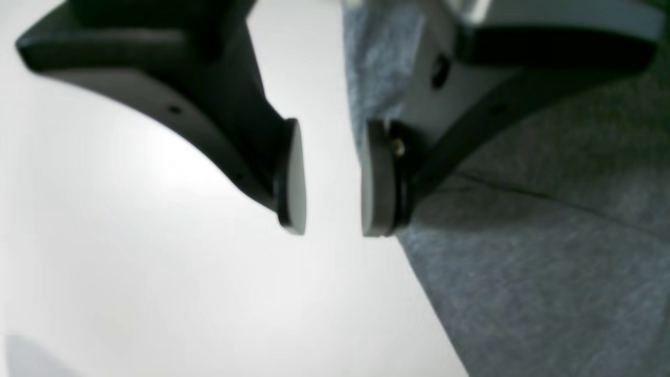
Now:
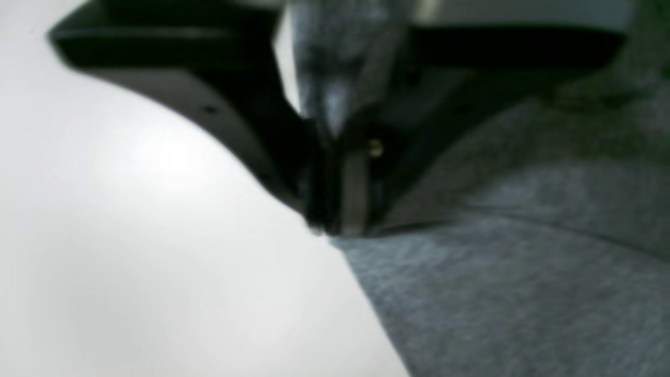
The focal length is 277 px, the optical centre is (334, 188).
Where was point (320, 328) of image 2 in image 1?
[366, 242]
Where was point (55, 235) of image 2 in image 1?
[195, 187]
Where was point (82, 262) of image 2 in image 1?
[215, 203]
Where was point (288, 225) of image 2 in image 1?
[345, 179]
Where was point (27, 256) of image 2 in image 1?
[172, 202]
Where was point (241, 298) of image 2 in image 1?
[316, 224]
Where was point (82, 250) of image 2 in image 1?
[215, 196]
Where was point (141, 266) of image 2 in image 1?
[253, 205]
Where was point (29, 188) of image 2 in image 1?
[173, 157]
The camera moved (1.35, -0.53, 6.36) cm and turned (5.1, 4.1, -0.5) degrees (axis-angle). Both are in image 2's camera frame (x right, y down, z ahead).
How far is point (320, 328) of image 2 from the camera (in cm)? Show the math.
Match in image 1: (366, 242)
Lens distortion: small
Without the rotation = (366, 242) rotated by (-5.1, -4.1, 0.5) degrees = (346, 268)
Shift in y = 268 - 328 = -60 px
Pixels from centre = 268 - 188 = 80 px
Depth = (focal length * move down - pixels from centre * move ahead) / shift = (277 * (-0.53) - 80 * 6.36) / (-60) = (-146.81 - 508.8) / (-60) = -655.61 / (-60) = 10.9 cm
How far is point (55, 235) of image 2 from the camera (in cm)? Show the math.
Match in image 1: (195, 187)
Lens distortion: small
Without the rotation = (195, 187) rotated by (-5.1, -4.1, 0.5) degrees = (169, 211)
Shift in x = 169 - 55 = 114 px
Pixels from centre = 169 - 334 = -165 px
Depth = (focal length * move right - pixels from centre * move ahead) / shift = (277 * 1.35 - (-165) * 6.36) / 114 = (373.95 - (-1049.4)) / 114 = 1423.35 / 114 = 12.5 cm
